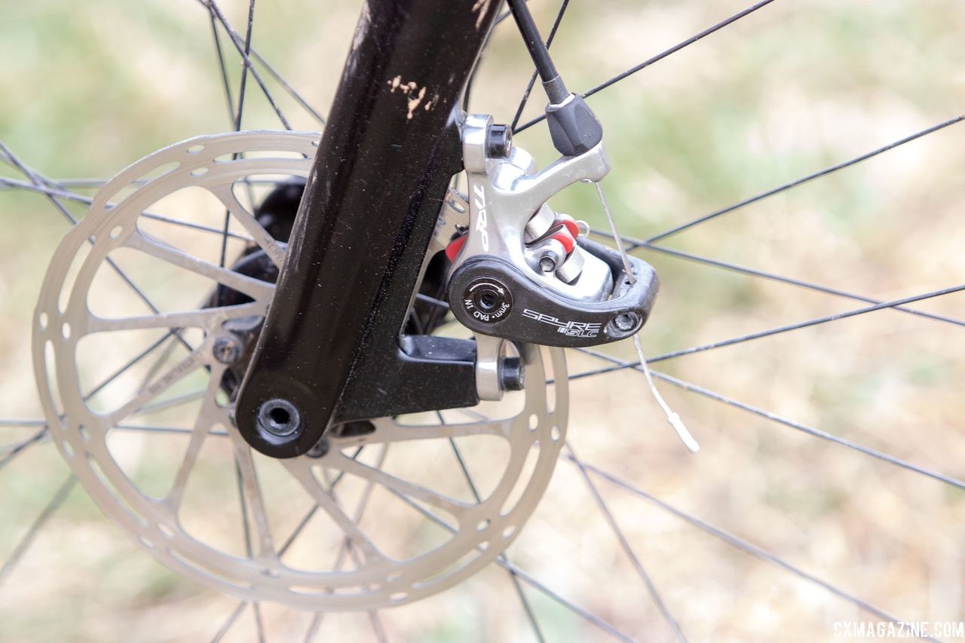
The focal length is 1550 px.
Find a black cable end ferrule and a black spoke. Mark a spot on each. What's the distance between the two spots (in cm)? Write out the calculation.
Black cable end ferrule: at (573, 126), depth ~ 39.8 cm
Black spoke: at (740, 543), depth ~ 56.6 cm
Gap across the image ~ 14.9 cm
Depth gap = 56.6 - 39.8 = 16.8 cm
Total distance = sqrt(gap across the image**2 + depth gap**2) = sqrt(14.9**2 + 16.8**2) = 22.5 cm
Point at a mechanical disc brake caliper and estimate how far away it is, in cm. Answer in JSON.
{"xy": [534, 256], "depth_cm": 41.3}
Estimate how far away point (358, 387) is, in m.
0.442
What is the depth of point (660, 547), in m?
0.669
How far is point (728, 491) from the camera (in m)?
0.689
